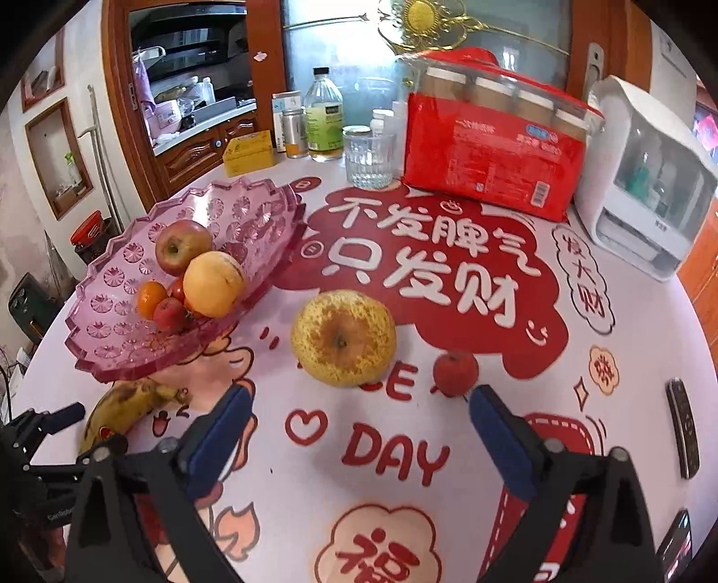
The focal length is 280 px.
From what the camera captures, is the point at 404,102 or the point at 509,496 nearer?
the point at 509,496

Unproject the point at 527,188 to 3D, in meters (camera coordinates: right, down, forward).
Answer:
(0.250, -0.179, 0.325)

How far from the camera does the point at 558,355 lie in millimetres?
206

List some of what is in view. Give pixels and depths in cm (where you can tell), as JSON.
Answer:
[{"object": "white appliance", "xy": [646, 180]}, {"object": "dark remote", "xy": [682, 426]}, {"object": "large speckled pear", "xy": [343, 337], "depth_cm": 16.7}, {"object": "banana", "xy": [121, 411]}, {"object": "red package", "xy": [494, 139], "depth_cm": 28.7}, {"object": "glass", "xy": [369, 155]}]

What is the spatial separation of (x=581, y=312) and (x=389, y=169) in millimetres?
341

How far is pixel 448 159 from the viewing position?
1.095 feet

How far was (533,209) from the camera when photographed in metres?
0.348

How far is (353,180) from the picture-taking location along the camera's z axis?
400mm

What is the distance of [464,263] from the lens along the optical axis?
0.283m

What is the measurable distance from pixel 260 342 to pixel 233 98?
1720 millimetres

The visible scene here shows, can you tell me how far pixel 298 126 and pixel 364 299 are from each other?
0.472 m

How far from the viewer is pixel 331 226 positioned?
327 mm

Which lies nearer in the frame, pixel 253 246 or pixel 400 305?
pixel 400 305

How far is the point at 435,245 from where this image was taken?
0.303 m

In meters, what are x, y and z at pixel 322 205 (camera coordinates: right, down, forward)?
(-0.052, -0.145, 0.363)

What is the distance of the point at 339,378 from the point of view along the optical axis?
0.551ft

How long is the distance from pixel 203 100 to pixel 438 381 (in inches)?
68.85

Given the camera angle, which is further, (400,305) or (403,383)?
(400,305)
